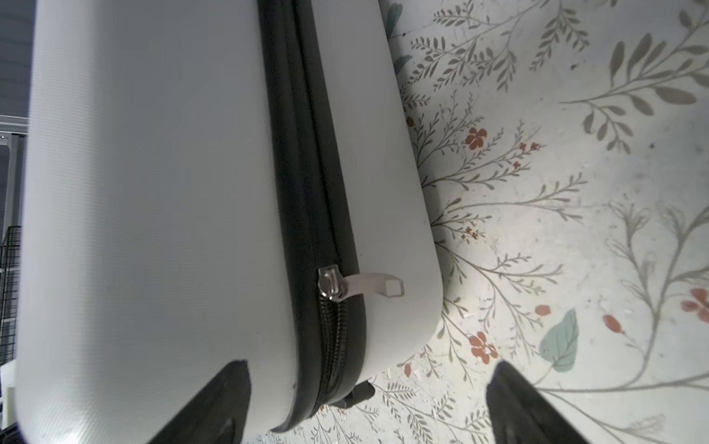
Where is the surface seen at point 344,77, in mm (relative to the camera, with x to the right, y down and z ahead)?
(-6, -84, 188)

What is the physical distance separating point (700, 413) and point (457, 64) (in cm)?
20.3

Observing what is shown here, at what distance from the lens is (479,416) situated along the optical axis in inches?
8.10

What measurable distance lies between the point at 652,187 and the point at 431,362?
17.3 cm

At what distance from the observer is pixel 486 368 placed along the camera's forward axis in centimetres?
20.0

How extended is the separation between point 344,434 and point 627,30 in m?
0.388

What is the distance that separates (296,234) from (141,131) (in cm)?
7.1

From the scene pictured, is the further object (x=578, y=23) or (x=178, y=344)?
(x=578, y=23)

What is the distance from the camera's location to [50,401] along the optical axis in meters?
0.110

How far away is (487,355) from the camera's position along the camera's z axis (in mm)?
198

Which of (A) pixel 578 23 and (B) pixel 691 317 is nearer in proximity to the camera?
(B) pixel 691 317

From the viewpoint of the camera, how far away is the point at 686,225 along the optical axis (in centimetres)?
11.9

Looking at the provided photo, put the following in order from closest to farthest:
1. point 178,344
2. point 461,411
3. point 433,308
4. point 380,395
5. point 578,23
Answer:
point 178,344 → point 578,23 → point 433,308 → point 461,411 → point 380,395

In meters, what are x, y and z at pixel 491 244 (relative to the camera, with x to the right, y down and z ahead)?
(0.086, 0.013, 0.192)

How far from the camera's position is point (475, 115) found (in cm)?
19.5

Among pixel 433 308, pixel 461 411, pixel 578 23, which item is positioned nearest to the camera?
pixel 578 23

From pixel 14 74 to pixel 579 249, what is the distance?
2.889 feet

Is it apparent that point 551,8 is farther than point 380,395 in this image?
No

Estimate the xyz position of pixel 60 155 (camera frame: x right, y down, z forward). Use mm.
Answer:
(-106, -23, 116)

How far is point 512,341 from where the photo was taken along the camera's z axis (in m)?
0.184

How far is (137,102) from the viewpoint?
0.401 feet

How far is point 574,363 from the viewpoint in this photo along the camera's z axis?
15.7cm

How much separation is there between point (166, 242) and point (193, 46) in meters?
0.081
